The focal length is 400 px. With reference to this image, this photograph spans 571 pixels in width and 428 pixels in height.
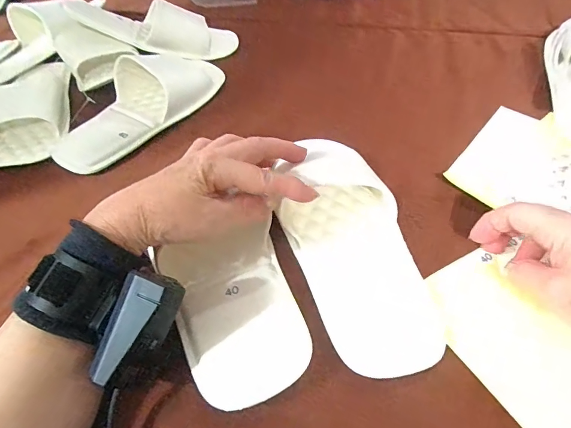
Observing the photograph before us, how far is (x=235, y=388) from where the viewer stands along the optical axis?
24.7 cm

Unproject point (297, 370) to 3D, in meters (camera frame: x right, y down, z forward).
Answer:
(0.007, 0.098, 0.250)

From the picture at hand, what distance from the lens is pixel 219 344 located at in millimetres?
264

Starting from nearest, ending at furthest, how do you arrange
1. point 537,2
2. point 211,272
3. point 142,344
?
point 142,344 < point 211,272 < point 537,2

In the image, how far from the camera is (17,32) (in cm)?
58.2

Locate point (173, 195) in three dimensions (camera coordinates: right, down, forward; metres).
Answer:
(-0.073, -0.012, 0.258)

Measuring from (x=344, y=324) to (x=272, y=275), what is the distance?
6.3 centimetres

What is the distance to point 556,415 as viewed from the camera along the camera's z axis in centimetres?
24.3

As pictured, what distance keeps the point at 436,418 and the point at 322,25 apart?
1.834 feet

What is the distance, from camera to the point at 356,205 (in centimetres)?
35.3

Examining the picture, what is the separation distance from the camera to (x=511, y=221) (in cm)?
28.4

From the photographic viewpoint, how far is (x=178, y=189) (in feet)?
0.85

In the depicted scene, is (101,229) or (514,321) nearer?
(101,229)

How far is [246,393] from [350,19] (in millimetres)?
584

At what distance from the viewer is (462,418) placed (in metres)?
0.25

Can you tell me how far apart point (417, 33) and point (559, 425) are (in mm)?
532

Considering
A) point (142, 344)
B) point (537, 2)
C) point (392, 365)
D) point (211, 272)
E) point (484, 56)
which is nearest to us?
point (142, 344)

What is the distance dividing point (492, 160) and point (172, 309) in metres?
0.33

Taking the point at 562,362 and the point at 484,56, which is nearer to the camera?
the point at 562,362

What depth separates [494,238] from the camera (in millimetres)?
305

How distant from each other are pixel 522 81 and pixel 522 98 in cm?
3.9

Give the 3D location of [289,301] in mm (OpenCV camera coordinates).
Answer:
(2, 62, 286)
